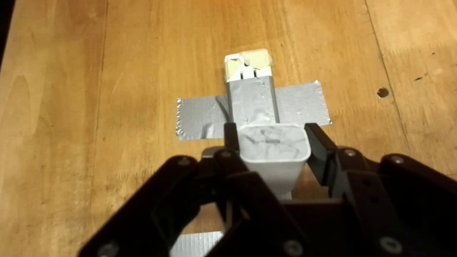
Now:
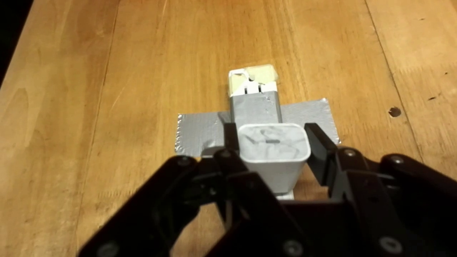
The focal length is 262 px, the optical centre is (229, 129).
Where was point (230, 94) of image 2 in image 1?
[227, 79]
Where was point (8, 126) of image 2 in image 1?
[12, 113]
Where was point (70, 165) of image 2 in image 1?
[78, 150]
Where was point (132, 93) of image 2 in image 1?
[131, 79]
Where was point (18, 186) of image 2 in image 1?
[30, 171]
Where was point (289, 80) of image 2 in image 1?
[283, 63]
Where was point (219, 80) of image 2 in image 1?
[215, 64]
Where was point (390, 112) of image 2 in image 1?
[378, 93]
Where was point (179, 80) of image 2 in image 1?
[176, 64]
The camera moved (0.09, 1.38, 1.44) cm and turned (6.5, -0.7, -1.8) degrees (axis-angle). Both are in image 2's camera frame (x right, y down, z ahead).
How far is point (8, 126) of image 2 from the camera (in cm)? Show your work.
Match in image 1: (12, 113)
Lens distortion: small
Corrected for the turn = (12, 113) rotated by (-6.5, 0.7, 1.8) degrees = (18, 136)
Disparity in x = 18 - 8 = 10 px
Pixels from centre = 18 - 229 = -211 px
Depth = (focal length * move right - pixels from centre * move ahead) / disparity = (262 * 0.09 - (-211) * 1.44) / 10 = (23.58 - (-303.84)) / 10 = 327.42 / 10 = 32.7 cm
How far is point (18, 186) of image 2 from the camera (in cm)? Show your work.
Match in image 1: (30, 171)
Lens distortion: small
Corrected for the turn = (30, 171) rotated by (-6.5, 0.7, 1.8) degrees = (29, 195)
Disparity in x = 29 - 18 = 11 px
Pixels from centre = 29 - 229 = -200 px
Depth = (focal length * move right - pixels from centre * move ahead) / disparity = (262 * 0.09 - (-200) * 1.44) / 11 = (23.58 - (-288)) / 11 = 311.58 / 11 = 28.3 cm
